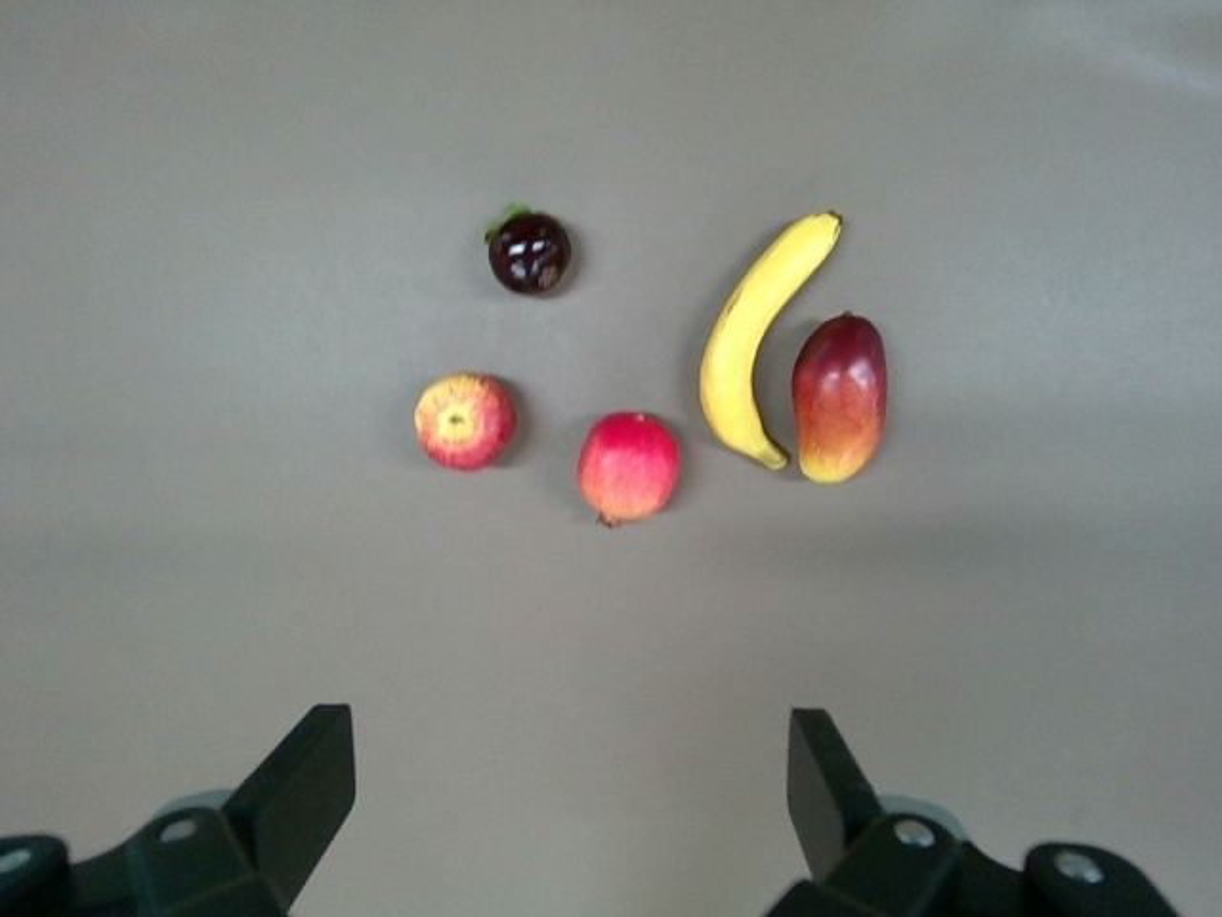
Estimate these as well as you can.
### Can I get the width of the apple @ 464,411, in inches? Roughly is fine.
3 in

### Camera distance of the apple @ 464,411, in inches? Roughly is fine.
21 in

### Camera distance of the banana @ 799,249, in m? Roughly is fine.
0.52 m

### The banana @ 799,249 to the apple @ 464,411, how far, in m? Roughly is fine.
0.26 m

